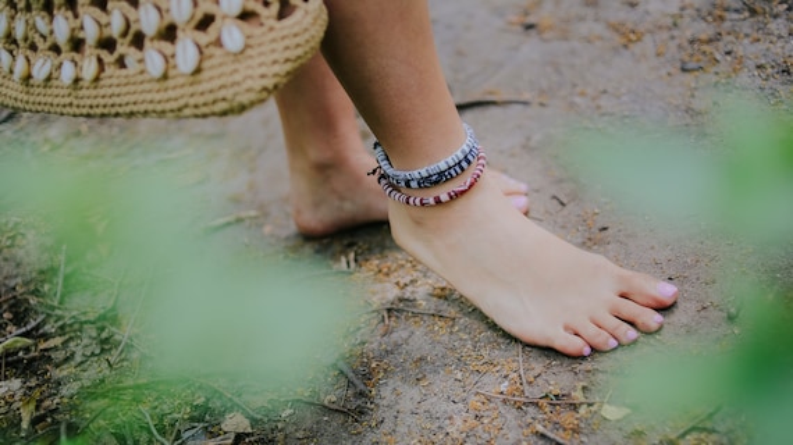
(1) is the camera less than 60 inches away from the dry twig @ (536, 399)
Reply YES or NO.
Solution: YES
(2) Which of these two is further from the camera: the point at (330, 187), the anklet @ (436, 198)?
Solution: point at (330, 187)
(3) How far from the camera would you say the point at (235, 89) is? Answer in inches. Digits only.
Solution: 21.5
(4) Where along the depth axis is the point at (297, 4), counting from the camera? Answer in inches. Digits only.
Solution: 21.7
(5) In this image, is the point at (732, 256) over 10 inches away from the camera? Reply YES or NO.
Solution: YES
